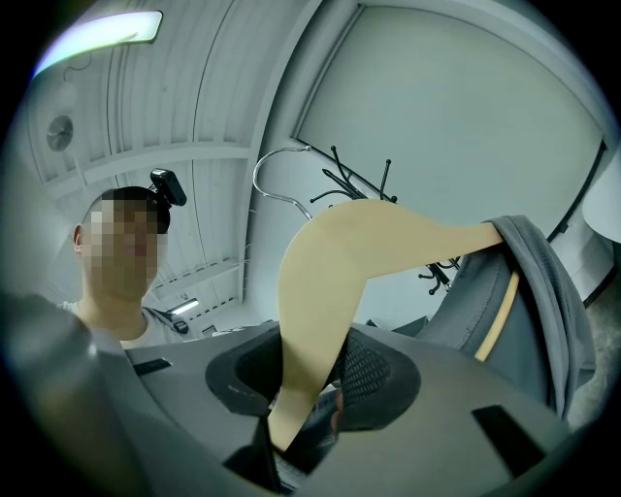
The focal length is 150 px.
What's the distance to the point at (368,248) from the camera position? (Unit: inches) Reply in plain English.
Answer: The camera is 3.2 in from the point at (368,248).
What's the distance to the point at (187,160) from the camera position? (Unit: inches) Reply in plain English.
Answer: The camera is 38.5 in from the point at (187,160).
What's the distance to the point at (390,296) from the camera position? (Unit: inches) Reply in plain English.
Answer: The camera is 36.0 in from the point at (390,296).
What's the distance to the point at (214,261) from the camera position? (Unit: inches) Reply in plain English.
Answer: The camera is 86.3 in from the point at (214,261).
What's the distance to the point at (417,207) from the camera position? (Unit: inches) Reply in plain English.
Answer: The camera is 31.6 in from the point at (417,207).
